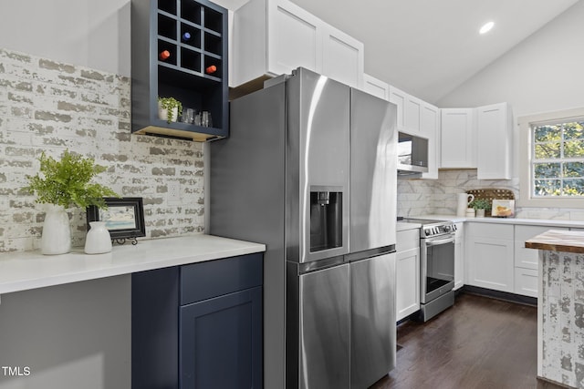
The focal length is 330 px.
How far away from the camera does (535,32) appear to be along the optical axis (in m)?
4.18

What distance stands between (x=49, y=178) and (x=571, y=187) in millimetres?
5228

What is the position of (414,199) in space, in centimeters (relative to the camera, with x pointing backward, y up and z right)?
(-450, -8, 169)

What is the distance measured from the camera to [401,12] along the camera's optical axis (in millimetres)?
3113

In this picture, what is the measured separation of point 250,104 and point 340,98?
527 millimetres

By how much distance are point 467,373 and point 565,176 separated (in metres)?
3.22

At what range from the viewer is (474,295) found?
13.2 feet

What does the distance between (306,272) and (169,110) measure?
3.81ft

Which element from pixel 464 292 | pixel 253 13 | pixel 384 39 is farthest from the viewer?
pixel 464 292

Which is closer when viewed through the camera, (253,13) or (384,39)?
(253,13)

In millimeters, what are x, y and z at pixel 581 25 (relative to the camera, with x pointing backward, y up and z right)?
(-3895, 2019, 3465)

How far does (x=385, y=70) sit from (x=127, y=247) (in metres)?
3.34

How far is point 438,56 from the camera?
155 inches

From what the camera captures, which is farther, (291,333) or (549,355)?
(549,355)

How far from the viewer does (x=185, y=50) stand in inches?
76.1

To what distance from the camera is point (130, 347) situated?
6.10ft

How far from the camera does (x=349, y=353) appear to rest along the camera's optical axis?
6.28ft

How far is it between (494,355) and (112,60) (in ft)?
11.0

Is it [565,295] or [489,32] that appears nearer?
[565,295]

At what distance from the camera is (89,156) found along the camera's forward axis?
1.79m

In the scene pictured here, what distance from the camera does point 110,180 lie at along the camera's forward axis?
1857mm

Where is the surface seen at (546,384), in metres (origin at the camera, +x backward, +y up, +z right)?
(-2.13, -1.25, 1.66)

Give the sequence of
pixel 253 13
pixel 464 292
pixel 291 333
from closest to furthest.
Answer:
1. pixel 291 333
2. pixel 253 13
3. pixel 464 292
